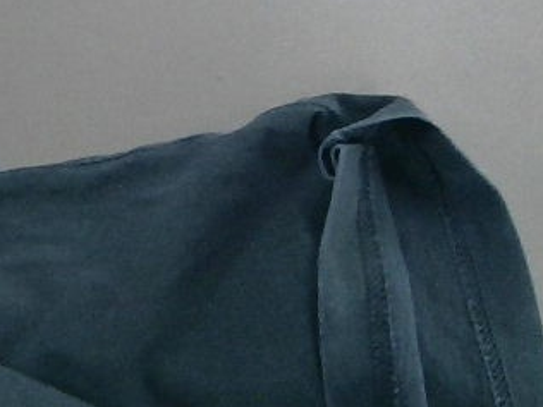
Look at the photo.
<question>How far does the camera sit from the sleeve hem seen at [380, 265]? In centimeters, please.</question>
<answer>24.8 cm</answer>
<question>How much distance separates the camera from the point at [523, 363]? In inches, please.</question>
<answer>10.0 in</answer>
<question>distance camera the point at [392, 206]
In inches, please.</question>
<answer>10.1 in</answer>
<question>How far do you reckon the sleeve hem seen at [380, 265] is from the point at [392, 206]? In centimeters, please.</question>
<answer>2.0 cm</answer>
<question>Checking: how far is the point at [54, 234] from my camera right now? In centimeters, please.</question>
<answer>26.2 cm</answer>
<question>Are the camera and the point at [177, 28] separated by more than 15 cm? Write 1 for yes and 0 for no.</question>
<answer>1</answer>
